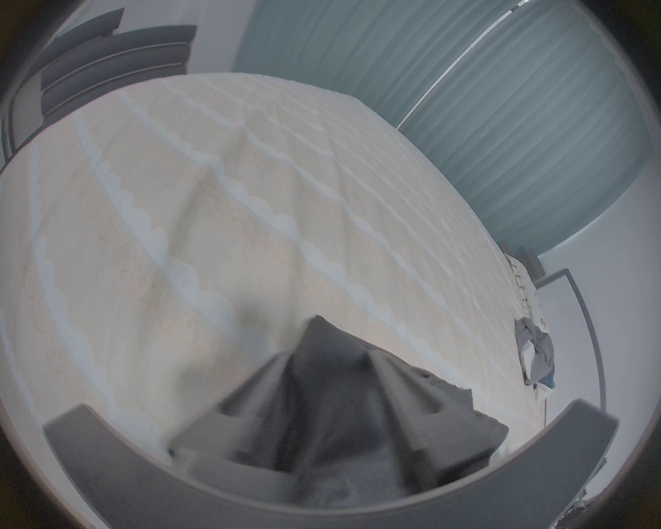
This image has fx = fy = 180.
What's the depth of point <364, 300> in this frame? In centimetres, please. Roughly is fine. Approximately 14 centimetres.
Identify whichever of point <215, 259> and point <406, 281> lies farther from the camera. Point <406, 281>.
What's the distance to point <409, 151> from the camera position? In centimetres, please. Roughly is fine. Approximately 63 centimetres.
